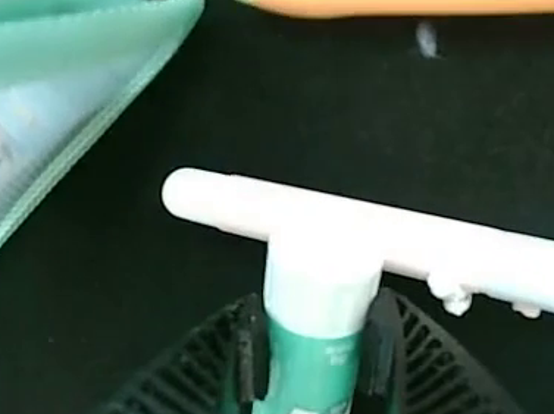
The surface at (304, 342) or the surface at (332, 3): which one is nearer the camera?
Answer: The surface at (304, 342)
In this photo, does the surface at (372, 294) lie less than 6.8 cm from the point the shot was taken from? Reply YES or NO.
Answer: NO
What is the distance between the slim white pen located at (522, 276) and the surface at (332, 3), measured point to point in centimetres?
Answer: 7.6 cm
How much is the distance from the surface at (350, 376) to the surface at (447, 232) in centimetres?
Answer: 3.8 cm
